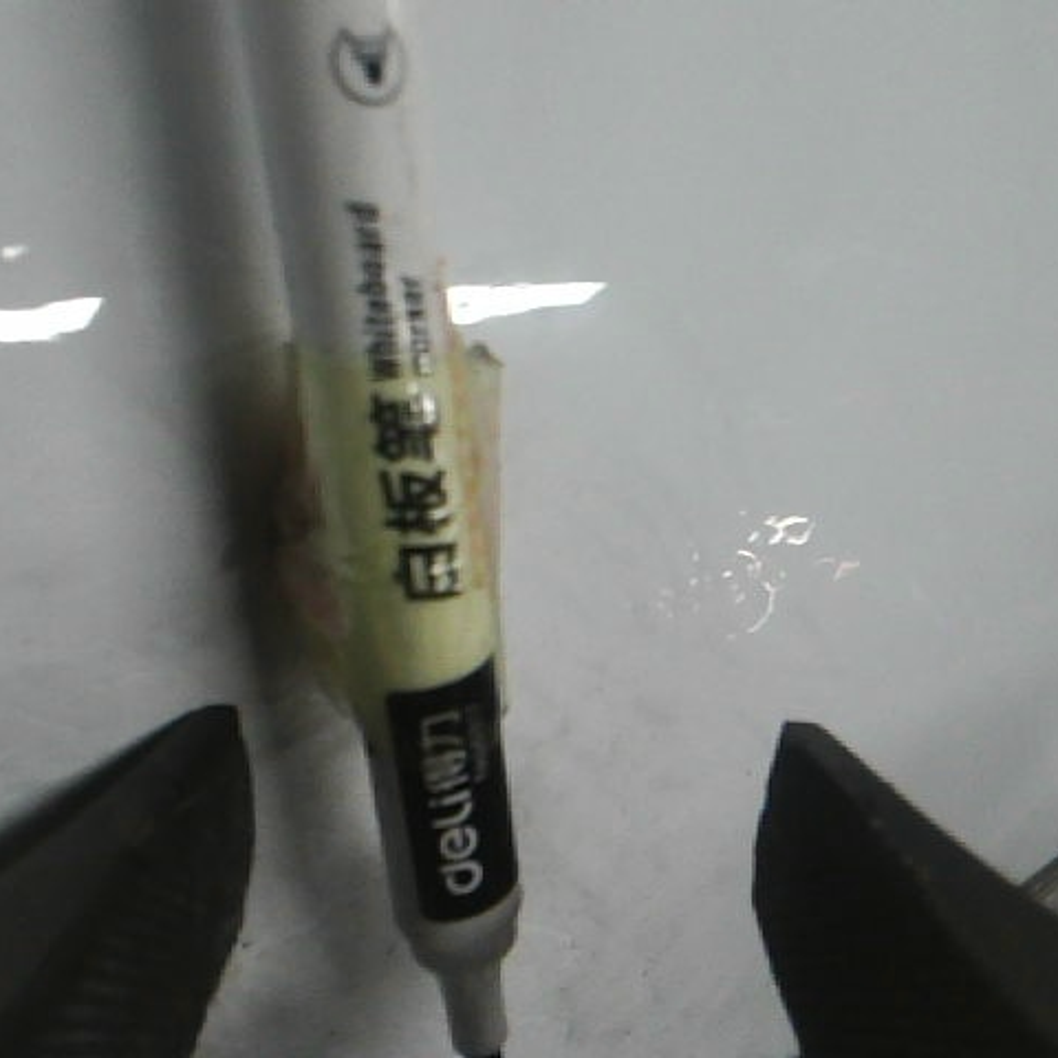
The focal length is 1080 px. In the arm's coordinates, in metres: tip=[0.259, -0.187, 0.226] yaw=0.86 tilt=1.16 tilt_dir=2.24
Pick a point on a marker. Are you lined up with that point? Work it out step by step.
Marker: pixel (386, 406)
Going straight down, the gripper lands at: (503, 795)
Error right in the image ≈ -0.029 m
Error up in the image ≈ 0.013 m
Image right, in the arm's axes = (cos(yaw), sin(yaw)) = (cos(0.86), sin(0.86)) = (0.652, 0.758)
Image up, in the arm's axes = (-sin(yaw), cos(yaw)) = (-0.758, 0.652)
Move = error right * image right + error up * image up = -0.029 * (0.652, 0.758) + 0.013 * (-0.758, 0.652) = (-0.029, -0.014) m
Target = tip + move = (0.259, -0.187) + (-0.029, -0.014) = (0.230, -0.201) m
Distance to move = sqrt((-0.029)^2 + (-0.014)^2) = 0.032 m
Lined up (within 0.02 m)? 0.032 >= 0.02, so no
